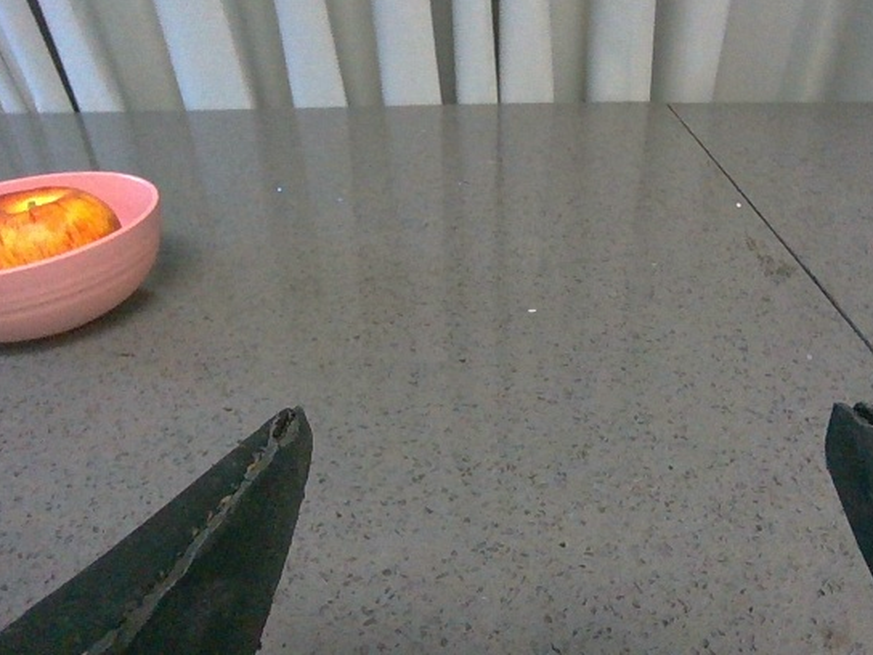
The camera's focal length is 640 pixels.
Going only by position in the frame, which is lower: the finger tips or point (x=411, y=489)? point (x=411, y=489)
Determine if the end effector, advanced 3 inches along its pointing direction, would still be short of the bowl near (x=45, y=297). yes
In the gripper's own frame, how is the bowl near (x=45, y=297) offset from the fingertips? left by 8.5 inches, down by 3.3 inches, forward by 6.7 inches
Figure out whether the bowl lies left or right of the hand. left
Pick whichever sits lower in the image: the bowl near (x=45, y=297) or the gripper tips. the gripper tips
